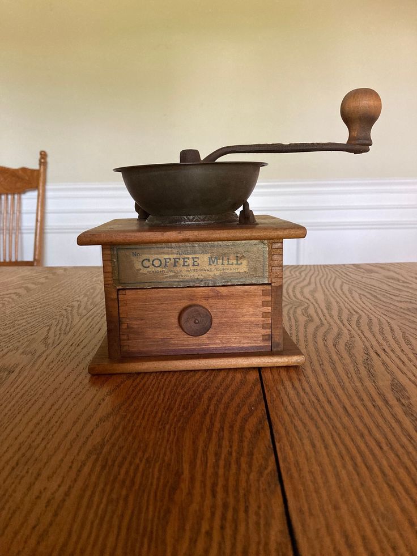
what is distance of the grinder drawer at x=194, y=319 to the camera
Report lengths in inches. 21.6
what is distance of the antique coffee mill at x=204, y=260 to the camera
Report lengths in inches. 21.5
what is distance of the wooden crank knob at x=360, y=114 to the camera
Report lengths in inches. 22.4
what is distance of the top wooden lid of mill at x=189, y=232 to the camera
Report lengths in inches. 20.8
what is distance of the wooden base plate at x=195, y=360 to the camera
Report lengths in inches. 21.3
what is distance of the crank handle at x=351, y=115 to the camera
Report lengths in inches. 22.5
